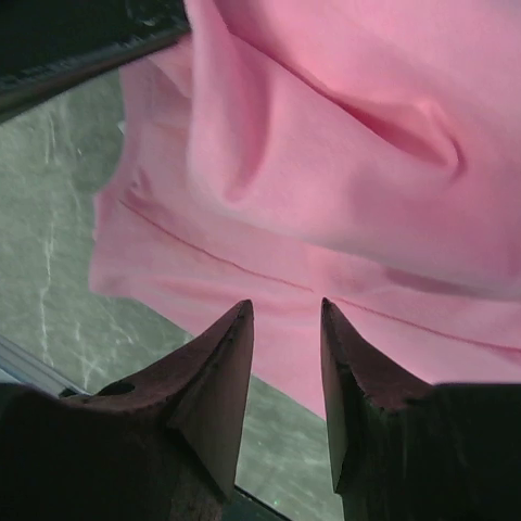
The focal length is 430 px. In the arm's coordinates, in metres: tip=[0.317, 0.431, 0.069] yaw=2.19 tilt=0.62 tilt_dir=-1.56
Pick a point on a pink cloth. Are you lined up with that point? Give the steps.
Pink cloth: at (420, 163)
Where the gripper would land if it went straight down: (348, 248)
Gap right in the image ≈ 0.032 m
Gap up in the image ≈ 0.050 m
Image right, in the arm's axes = (cos(yaw), sin(yaw)) = (cos(2.19), sin(2.19)) = (-0.580, 0.814)
Image up, in the arm's axes = (-sin(yaw), cos(yaw)) = (-0.814, -0.580)
Move = gap right · image right + gap up · image up = 0.032 · (-0.580, 0.814) + 0.050 · (-0.814, -0.580) = (-0.059, -0.003) m
New position = tip + move = (0.317, 0.431) + (-0.059, -0.003) = (0.258, 0.428) m
Length of the move = √((-0.059)² + (-0.003)²) = 0.059 m
Lined up (within 0.02 m)? 0.059 ≥ 0.02, so no
